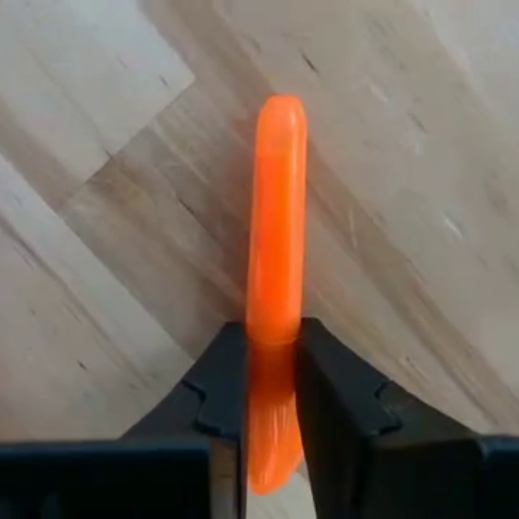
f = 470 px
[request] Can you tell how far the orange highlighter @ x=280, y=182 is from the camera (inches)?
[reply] That's 3.0 inches.
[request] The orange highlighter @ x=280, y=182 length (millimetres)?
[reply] 73 millimetres, roughly.
